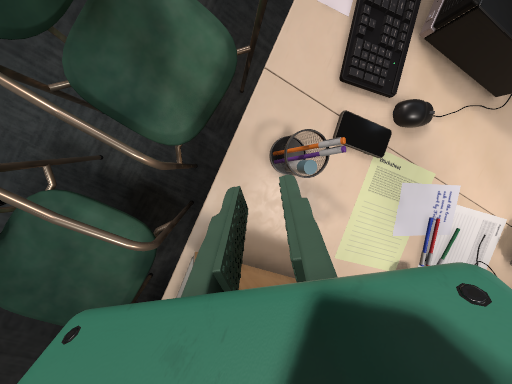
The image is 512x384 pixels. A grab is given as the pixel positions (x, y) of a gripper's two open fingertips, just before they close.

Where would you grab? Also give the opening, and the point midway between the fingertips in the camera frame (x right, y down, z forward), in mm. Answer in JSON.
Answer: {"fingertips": [[409, 131], [414, 96]], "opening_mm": 80, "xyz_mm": [379, -188, 444]}

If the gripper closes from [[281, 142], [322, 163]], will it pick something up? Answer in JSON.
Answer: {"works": true}

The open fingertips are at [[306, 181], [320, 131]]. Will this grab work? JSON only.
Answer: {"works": true}

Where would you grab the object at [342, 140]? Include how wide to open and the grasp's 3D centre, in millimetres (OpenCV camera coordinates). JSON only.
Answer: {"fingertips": [[301, 128], [303, 179]], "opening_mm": 90, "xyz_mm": [84, -68, 334]}

